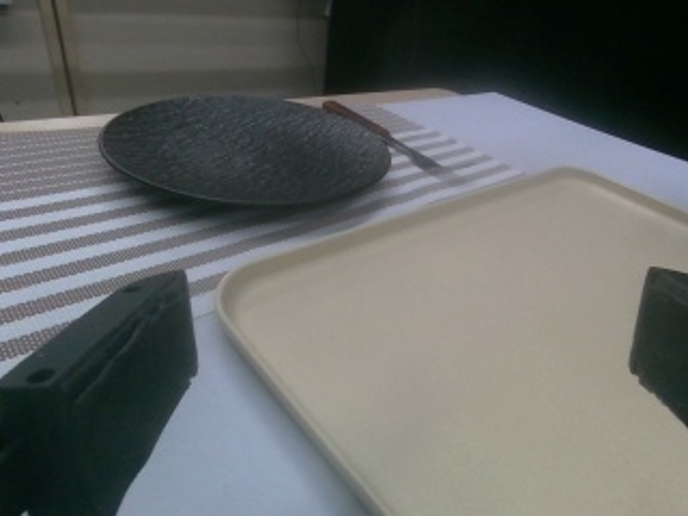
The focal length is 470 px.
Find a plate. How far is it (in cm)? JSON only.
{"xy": [244, 149], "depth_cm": 37.3}
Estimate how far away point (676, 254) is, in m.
0.345
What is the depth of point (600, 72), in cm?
91.5
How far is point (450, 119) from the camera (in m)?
0.556
